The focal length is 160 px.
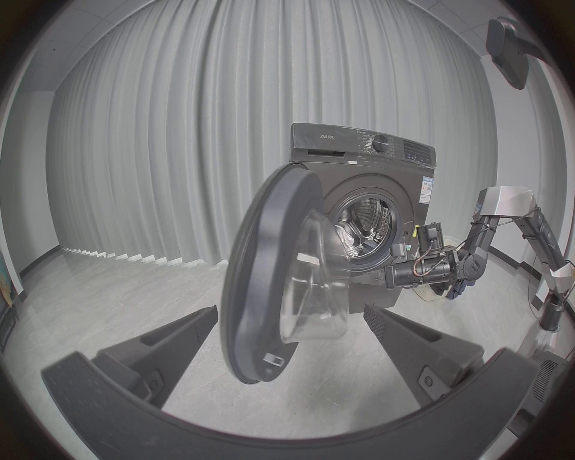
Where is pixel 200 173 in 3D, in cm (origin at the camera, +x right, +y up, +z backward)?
(-57.4, 37.1, -92.3)

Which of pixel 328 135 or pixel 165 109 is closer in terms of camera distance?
pixel 328 135

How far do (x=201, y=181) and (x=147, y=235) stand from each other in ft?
2.323

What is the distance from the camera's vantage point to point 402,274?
26.5 centimetres

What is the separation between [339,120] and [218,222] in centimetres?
107.4

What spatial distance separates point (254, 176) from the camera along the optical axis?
3.191 feet

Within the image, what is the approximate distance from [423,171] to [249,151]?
3.024 ft

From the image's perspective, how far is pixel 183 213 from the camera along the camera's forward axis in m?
1.036

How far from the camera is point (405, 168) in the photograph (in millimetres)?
461

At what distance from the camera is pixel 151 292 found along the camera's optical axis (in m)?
0.800

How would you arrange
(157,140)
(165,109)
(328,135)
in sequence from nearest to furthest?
1. (328,135)
2. (165,109)
3. (157,140)

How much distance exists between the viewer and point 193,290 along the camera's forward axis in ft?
2.869

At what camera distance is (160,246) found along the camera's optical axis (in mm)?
1109

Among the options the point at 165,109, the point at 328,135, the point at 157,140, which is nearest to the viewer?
the point at 328,135

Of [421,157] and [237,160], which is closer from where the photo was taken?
[421,157]

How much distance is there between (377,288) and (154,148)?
163.3 cm

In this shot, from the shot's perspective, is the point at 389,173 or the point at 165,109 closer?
the point at 389,173

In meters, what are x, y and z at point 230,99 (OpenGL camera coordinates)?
(-0.370, 0.845, -0.790)

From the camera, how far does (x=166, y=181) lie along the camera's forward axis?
92.3 centimetres

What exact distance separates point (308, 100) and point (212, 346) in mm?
1416

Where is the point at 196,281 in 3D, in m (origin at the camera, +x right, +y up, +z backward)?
(-0.633, -0.363, -0.964)

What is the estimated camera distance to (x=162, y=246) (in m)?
1.114

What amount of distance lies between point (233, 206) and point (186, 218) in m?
0.391
